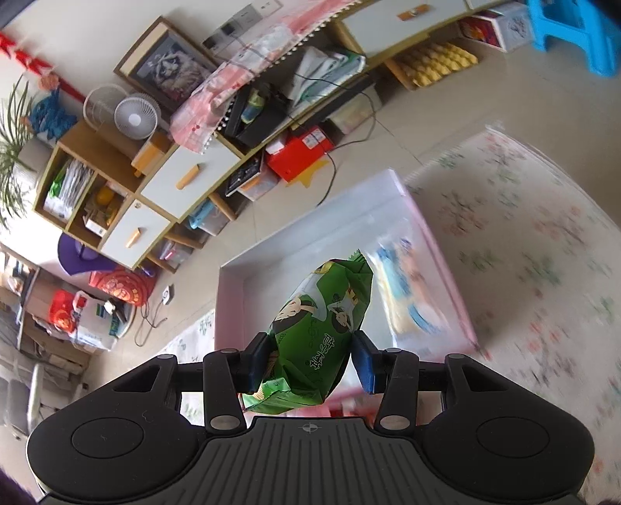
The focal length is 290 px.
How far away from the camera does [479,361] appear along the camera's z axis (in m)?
0.192

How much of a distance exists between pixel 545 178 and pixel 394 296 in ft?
0.659

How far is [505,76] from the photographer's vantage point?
25.85 inches

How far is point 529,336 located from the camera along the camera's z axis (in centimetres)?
17.4

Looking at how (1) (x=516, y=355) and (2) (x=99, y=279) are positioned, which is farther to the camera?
(2) (x=99, y=279)

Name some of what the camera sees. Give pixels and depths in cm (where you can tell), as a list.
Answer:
- green snack bag (321,323): 12.4 cm
- blue stool (575,32)
- pink box (228,310): 34.6 cm
- red box (299,154): 97.4 cm

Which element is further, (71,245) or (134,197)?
(71,245)

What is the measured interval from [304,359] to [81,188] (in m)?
1.157

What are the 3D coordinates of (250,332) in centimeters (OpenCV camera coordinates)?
(-7.5, 7.9, 34.6)

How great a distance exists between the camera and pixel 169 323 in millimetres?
1155

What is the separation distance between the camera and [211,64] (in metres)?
0.848

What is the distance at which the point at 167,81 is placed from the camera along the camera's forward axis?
2.774 feet

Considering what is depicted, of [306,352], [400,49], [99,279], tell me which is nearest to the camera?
[306,352]

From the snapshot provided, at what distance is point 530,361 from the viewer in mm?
165

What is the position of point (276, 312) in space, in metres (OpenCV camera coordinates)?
(-0.042, 0.052, 0.339)

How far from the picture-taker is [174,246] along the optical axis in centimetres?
121.3

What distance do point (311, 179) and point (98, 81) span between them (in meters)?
0.998

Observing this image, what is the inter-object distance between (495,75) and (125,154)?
139.5 centimetres
